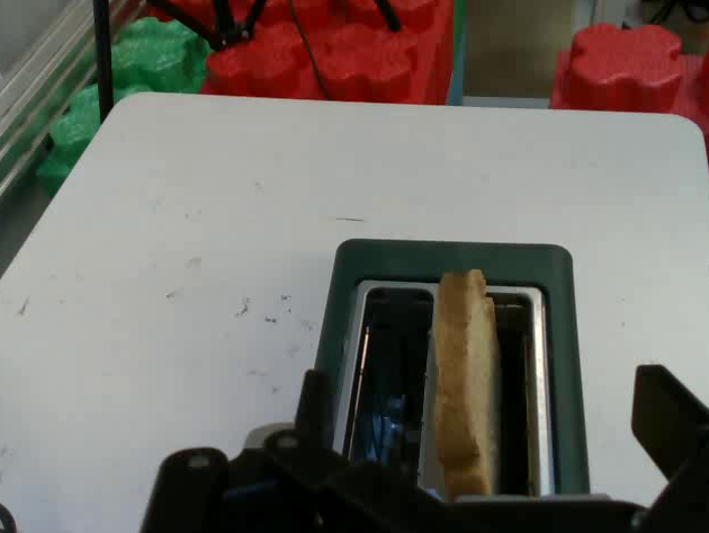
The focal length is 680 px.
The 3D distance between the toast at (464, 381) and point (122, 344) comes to 14.4 in.
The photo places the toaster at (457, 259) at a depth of 14.3 in.
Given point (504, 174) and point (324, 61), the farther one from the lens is point (324, 61).
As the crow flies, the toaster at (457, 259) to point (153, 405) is 10.6 in.
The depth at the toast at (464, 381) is 10.2 in.
